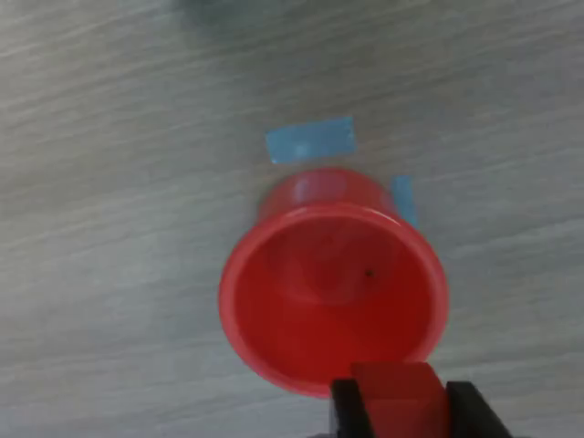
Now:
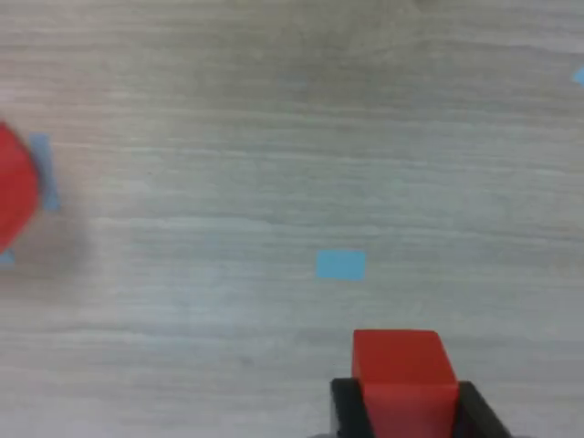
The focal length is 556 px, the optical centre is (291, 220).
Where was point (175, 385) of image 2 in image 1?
[535, 410]
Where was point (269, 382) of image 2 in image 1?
out of view
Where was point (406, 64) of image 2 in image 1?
out of view
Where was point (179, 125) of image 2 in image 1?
[544, 131]
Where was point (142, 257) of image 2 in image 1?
[501, 279]
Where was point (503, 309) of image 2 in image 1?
out of view
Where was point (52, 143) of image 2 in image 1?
[411, 183]
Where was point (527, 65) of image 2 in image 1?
out of view
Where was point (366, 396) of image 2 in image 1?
moved
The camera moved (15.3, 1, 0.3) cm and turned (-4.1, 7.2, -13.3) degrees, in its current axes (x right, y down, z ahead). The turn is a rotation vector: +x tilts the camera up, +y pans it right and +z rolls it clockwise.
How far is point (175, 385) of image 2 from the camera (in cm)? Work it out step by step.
Match in image 1: (535, 410)
Lens distortion: small
Corrected for the turn = (535, 410) rotated by (4.1, -7.2, 13.3) degrees = (410, 400)
Shift in x = 410 - 175 = 235 px
Pixels from centre = 410 - 291 = 119 px
Depth = (focal length * move right - pixels from centre * move ahead) / shift = (556 * 15.3 - 119 * 0.3) / 235 = (8506.8 - 35.7) / 235 = 8471.1 / 235 = 36.0 cm
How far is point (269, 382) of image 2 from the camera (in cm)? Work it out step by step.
Match in image 1: out of view, so can't triangulate
Depth ≈ 36.3 cm
